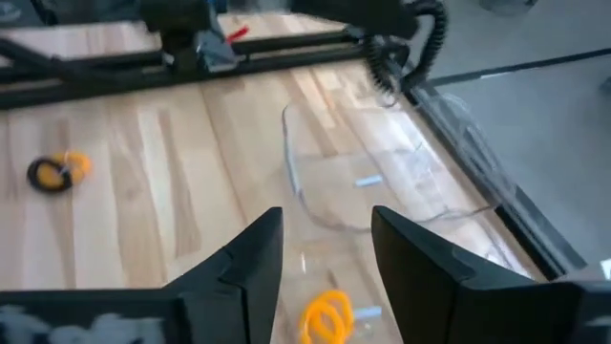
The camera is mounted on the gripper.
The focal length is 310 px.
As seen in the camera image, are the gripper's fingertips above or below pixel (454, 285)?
Above.
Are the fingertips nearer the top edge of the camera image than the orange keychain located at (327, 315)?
Yes.
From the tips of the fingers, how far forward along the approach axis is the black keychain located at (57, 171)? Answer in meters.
Approx. 0.249 m.
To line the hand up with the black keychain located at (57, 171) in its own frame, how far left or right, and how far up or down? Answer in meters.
Left by 0.308 m and down by 0.077 m.
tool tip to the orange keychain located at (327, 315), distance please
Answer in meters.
Approx. 0.261 m.
